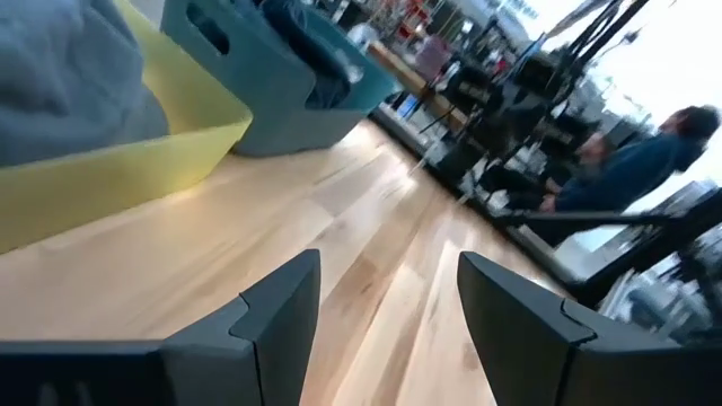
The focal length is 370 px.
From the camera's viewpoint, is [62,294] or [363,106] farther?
[363,106]

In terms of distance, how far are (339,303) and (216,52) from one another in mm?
239

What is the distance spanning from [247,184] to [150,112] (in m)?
0.122

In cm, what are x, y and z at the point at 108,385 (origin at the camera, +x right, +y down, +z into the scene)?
(-2.5, 1.7, 3.5)

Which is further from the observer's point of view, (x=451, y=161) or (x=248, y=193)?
(x=451, y=161)

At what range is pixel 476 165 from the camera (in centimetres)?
74.2

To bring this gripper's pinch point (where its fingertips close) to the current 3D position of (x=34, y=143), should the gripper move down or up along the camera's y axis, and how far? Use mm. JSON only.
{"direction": "up", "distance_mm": 47}

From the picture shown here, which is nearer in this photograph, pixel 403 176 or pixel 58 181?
pixel 58 181

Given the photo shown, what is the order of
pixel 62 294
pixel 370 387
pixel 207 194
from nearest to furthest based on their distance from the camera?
pixel 62 294 < pixel 370 387 < pixel 207 194

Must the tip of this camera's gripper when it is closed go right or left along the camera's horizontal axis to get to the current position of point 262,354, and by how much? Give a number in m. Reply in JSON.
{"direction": "left", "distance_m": 0.026}

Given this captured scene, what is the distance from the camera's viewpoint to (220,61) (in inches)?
12.20

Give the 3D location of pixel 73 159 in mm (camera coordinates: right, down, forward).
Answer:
(-141, -23, 176)

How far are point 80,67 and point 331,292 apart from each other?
0.756 ft

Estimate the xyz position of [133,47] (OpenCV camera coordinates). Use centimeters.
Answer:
(-13.8, -9.5, 21.7)

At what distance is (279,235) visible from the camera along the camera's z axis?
330mm

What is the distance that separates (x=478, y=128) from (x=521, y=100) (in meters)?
0.177

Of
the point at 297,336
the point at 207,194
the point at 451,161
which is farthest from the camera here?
the point at 451,161

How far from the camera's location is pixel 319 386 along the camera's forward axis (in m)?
0.246

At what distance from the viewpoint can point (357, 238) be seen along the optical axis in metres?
0.406

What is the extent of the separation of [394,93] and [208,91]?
0.940 feet

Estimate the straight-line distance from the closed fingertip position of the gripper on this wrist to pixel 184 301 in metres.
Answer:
0.178

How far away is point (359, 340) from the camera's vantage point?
0.977 ft

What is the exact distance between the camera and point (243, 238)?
0.990 ft

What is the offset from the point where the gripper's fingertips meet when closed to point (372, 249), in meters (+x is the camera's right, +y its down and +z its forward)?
(0.000, 0.030, 0.298)

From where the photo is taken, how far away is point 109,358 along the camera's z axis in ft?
0.111

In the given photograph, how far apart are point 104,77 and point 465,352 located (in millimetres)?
374

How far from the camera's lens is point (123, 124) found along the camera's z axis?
0.206m
